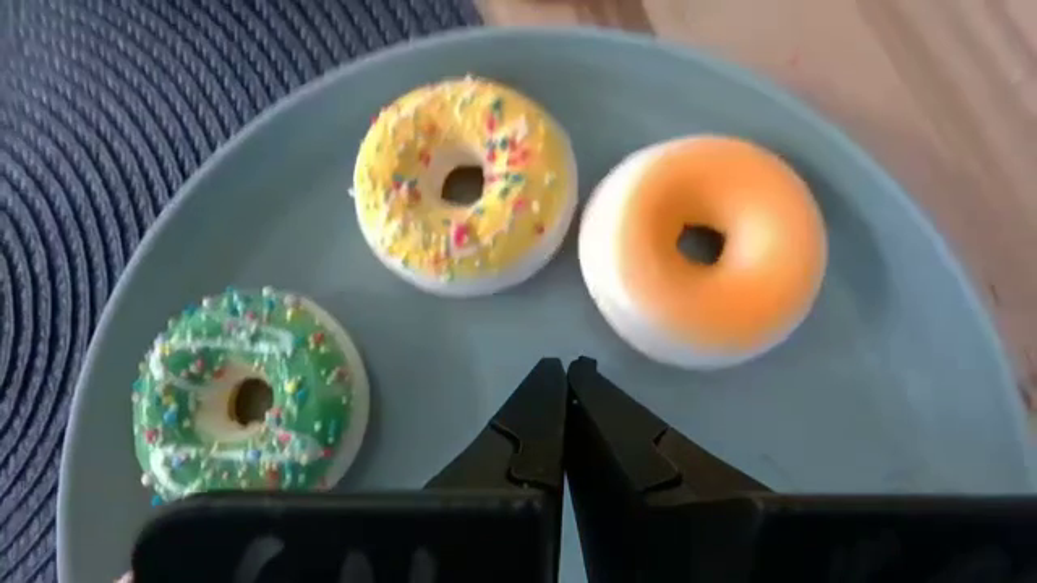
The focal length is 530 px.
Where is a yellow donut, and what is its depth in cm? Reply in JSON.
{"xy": [462, 250], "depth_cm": 10.8}
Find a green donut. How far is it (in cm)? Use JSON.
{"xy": [250, 387], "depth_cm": 11.7}
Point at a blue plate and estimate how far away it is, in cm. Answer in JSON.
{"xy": [877, 407], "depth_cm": 11.2}
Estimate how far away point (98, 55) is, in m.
0.150
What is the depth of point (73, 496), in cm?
12.1
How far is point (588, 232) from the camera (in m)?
0.109
